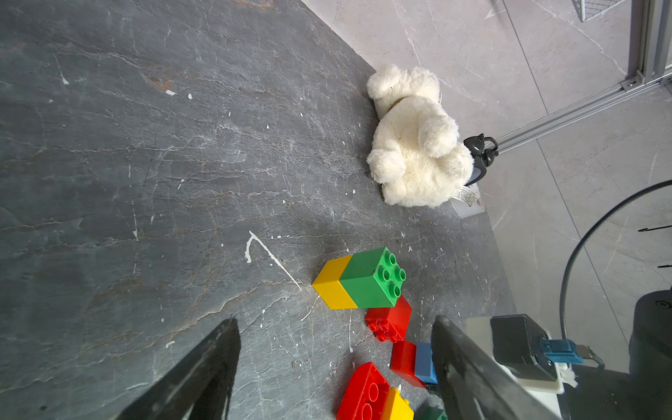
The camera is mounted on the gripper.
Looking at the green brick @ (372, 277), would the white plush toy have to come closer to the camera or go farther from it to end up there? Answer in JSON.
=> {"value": "closer"}
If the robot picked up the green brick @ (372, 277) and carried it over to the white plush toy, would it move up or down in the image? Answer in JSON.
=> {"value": "up"}
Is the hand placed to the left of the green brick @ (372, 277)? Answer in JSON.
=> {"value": true}
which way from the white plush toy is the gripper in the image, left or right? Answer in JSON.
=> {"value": "left"}
